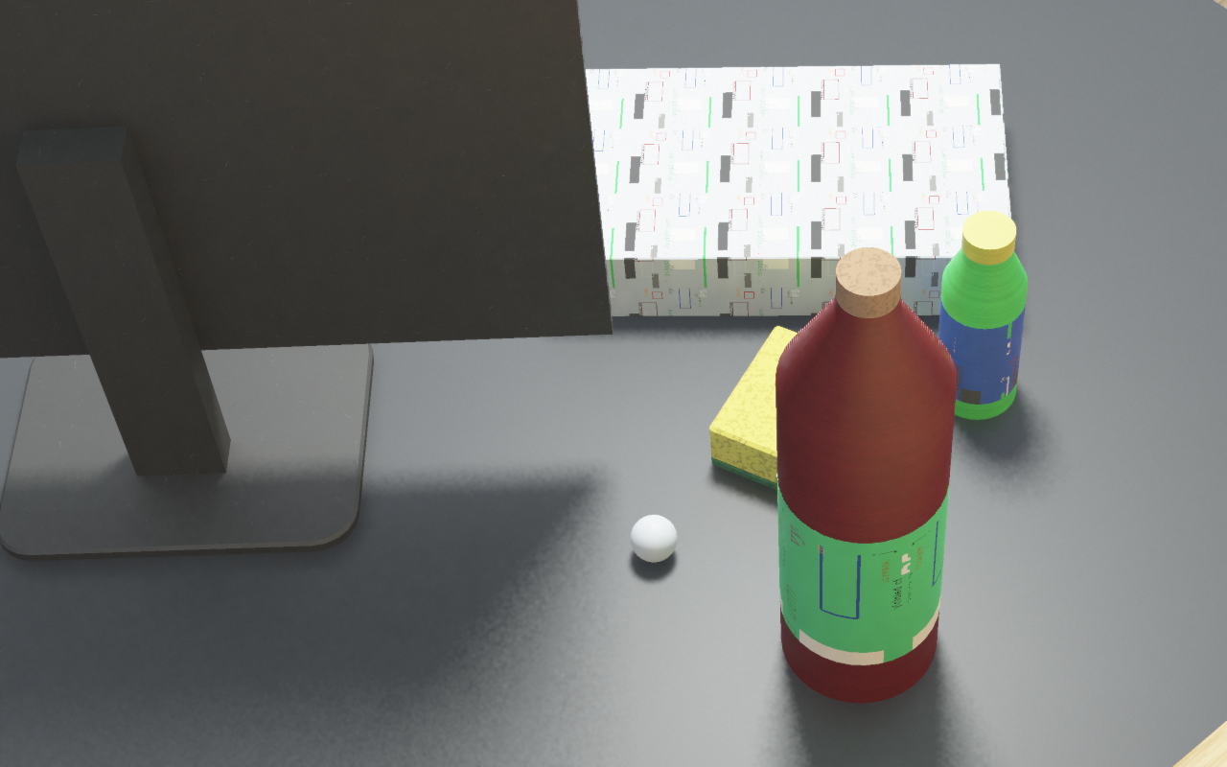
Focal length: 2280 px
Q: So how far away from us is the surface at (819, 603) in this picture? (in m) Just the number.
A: 1.20
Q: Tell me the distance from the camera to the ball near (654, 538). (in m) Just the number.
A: 1.31
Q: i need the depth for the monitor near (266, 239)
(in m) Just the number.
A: 1.26
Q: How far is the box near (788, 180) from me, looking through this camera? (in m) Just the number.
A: 1.44
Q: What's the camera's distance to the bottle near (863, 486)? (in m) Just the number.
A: 1.10
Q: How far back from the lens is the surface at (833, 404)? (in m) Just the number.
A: 1.08
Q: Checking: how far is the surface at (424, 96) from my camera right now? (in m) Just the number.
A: 1.17
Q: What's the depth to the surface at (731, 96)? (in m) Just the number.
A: 1.49
